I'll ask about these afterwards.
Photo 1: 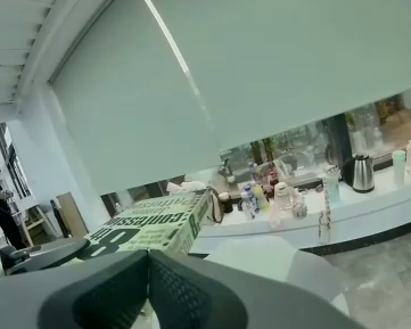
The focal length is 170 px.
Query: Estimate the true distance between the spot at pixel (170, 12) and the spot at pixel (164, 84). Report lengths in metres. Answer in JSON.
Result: {"value_m": 0.52}
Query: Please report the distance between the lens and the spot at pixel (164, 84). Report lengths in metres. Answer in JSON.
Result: {"value_m": 1.12}
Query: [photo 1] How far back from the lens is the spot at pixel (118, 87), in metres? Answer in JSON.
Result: {"value_m": 1.22}
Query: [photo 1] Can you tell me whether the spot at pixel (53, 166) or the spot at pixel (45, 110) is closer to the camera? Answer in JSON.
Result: {"value": "spot at pixel (45, 110)"}
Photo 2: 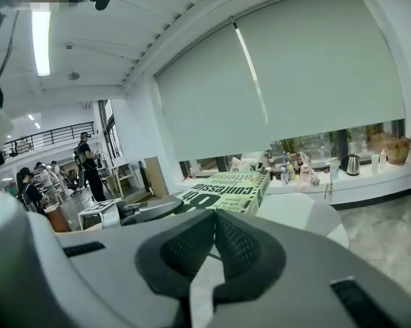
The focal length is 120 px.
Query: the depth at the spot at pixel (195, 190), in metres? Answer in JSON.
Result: {"value_m": 0.29}
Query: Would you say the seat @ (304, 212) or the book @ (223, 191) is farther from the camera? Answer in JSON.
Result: {"value": "seat"}
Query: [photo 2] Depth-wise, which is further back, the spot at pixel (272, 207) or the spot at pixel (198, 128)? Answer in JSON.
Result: {"value": "spot at pixel (198, 128)"}
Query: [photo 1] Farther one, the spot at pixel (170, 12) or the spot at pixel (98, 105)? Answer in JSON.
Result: {"value": "spot at pixel (98, 105)"}
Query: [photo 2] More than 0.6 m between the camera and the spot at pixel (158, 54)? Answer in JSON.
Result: {"value": true}
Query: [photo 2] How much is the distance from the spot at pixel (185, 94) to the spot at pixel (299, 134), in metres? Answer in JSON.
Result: {"value_m": 1.52}
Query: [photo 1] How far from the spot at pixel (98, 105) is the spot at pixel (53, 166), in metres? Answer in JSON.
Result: {"value_m": 1.13}
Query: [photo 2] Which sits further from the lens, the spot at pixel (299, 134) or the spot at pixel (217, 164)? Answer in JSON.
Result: {"value": "spot at pixel (217, 164)"}
